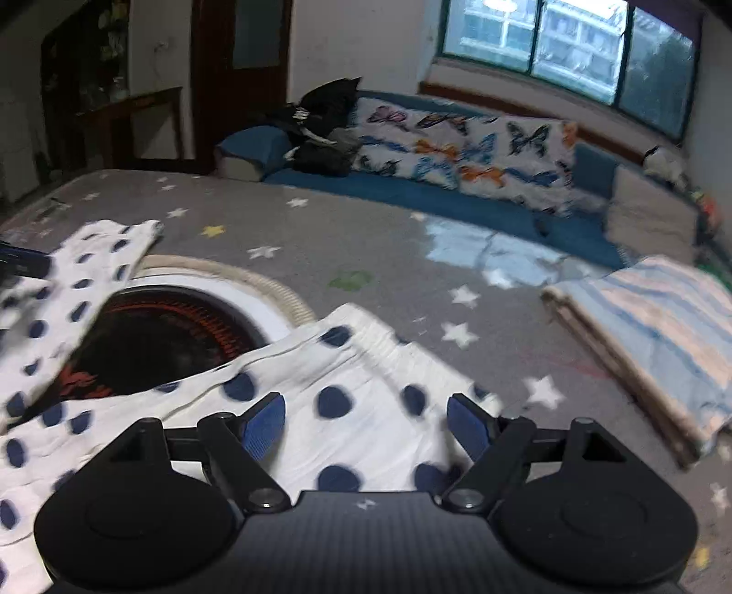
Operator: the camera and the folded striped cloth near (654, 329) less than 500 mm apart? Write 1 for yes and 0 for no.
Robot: 1
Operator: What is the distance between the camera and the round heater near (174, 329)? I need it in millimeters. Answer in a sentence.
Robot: The round heater near (174, 329) appears at a camera distance of 207 mm.
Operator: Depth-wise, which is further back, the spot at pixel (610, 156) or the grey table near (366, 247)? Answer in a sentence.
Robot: Looking at the spot at pixel (610, 156) and the grey table near (366, 247), the one further back is the spot at pixel (610, 156).
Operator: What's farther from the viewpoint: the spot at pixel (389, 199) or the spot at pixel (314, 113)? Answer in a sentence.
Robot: Seen from the camera, of the spot at pixel (389, 199) and the spot at pixel (314, 113) the further one is the spot at pixel (314, 113).
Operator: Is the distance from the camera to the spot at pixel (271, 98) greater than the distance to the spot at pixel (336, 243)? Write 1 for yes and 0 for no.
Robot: 1
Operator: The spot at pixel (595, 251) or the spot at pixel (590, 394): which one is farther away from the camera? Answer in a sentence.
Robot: Depth comparison of the spot at pixel (595, 251) and the spot at pixel (590, 394): the farther is the spot at pixel (595, 251).
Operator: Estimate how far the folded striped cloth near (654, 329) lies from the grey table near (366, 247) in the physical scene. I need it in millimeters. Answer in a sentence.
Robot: Measured in 3D, the distance from the grey table near (366, 247) to the folded striped cloth near (654, 329) is 257 mm.
